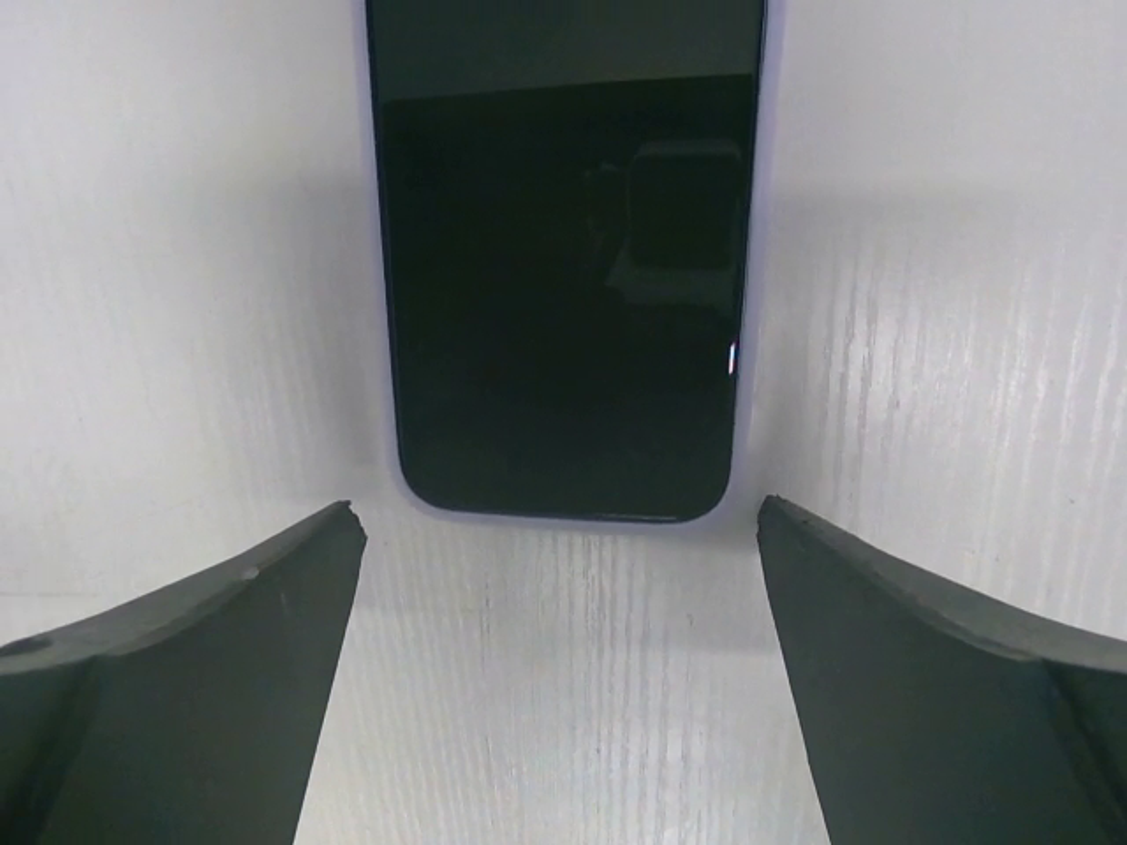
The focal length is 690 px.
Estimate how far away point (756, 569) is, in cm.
15.7
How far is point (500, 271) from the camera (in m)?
0.13
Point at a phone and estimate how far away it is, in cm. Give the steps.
Pixel: (569, 145)
Edge pixels: (384, 261), (754, 261)
Size in the image = 754 − 384 = 370 px
True size ≈ 7.2 cm
Depth = focal length × true size ÷ size in the image = 690 × 7.2 ÷ 370 = 13.4 cm
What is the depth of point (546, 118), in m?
0.12
